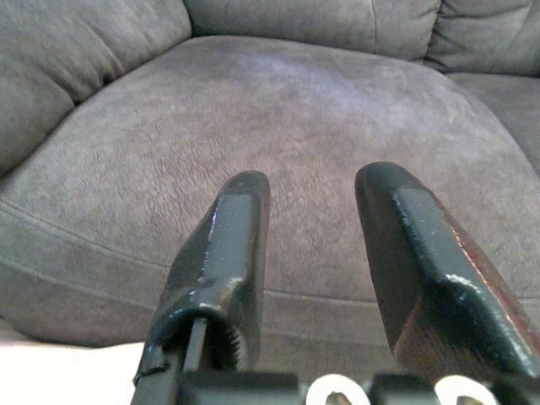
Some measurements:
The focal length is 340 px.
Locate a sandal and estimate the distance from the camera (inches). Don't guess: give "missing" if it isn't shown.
missing
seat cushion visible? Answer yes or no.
Yes
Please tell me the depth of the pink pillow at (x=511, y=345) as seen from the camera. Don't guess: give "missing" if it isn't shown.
missing
